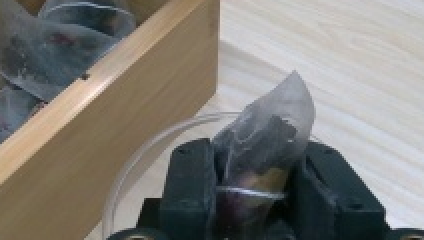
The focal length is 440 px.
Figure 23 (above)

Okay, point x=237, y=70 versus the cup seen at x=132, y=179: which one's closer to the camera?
the cup seen at x=132, y=179
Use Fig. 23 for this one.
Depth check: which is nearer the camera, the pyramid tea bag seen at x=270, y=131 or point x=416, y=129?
the pyramid tea bag seen at x=270, y=131
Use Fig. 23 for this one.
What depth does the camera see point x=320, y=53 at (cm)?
29 cm
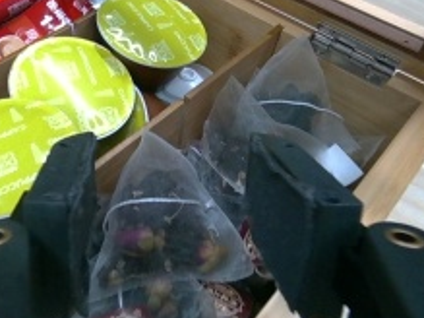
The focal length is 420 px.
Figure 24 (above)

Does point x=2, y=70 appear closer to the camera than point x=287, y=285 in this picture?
no
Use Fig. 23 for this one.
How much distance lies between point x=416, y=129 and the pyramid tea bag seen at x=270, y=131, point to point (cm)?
19 cm
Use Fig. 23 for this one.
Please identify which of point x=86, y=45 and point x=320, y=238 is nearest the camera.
point x=320, y=238
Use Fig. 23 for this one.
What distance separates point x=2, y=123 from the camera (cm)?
20 cm
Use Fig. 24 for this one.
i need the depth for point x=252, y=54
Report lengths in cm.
19 cm
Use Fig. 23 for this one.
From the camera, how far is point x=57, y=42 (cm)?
19 cm
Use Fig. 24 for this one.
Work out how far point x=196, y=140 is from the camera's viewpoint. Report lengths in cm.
19 cm
